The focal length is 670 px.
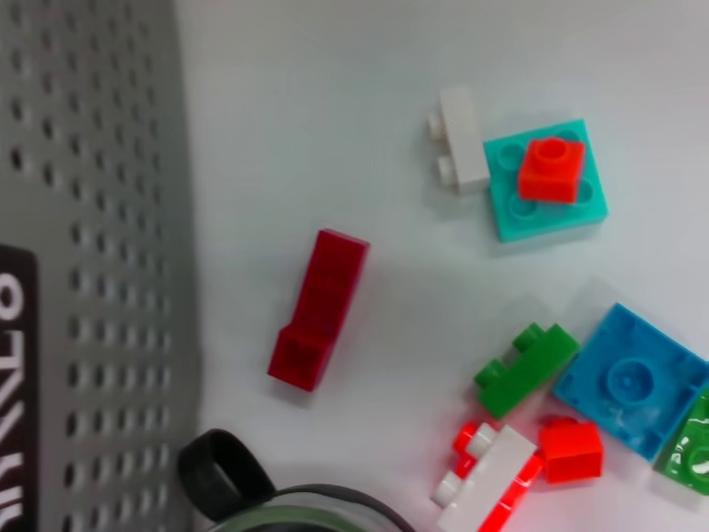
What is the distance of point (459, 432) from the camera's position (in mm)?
205

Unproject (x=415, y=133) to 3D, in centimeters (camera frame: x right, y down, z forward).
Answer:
(2.3, -4.5, 22.3)

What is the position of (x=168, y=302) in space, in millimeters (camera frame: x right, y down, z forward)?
(-50, 9, 190)

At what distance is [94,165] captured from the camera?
0.16 m

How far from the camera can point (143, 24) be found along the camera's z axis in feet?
0.67

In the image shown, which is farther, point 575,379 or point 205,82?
point 205,82

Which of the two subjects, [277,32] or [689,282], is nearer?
[689,282]

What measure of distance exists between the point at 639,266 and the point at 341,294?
91 millimetres

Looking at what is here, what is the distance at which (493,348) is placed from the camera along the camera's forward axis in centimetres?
20.9

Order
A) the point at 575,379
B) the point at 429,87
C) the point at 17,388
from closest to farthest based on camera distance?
the point at 17,388, the point at 575,379, the point at 429,87

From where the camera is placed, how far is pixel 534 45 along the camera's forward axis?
22.1 centimetres

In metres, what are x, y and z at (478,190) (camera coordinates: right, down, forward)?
(0.041, -0.025, 0.213)

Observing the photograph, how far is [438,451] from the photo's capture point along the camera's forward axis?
208mm

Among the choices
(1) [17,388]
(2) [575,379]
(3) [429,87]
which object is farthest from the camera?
(3) [429,87]

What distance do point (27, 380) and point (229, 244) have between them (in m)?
0.11

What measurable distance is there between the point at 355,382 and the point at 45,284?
106 millimetres

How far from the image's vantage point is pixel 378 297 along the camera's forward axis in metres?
0.22

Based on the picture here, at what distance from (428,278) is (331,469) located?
6.7 centimetres

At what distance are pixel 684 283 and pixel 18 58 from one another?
18.5cm

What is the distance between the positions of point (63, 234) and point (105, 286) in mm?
19

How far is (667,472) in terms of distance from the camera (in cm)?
18.9

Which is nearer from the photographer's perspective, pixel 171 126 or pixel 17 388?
pixel 17 388

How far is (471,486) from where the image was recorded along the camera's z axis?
0.18 metres
